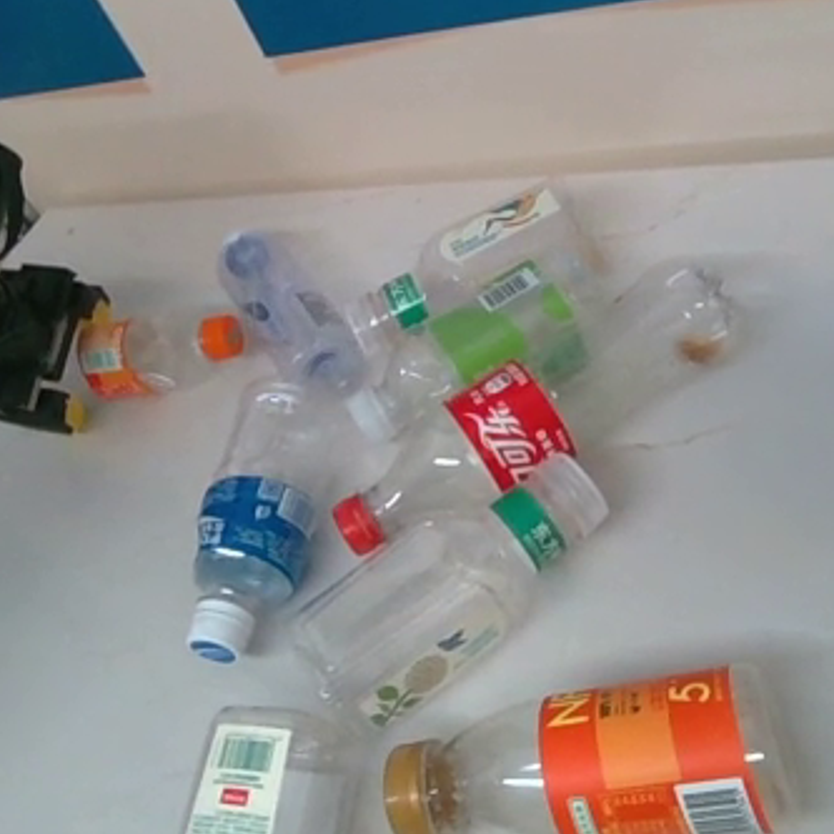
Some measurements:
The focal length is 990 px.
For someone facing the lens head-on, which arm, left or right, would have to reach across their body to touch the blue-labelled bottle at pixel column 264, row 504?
left

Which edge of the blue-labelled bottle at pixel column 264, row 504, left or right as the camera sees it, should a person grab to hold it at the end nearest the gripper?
right

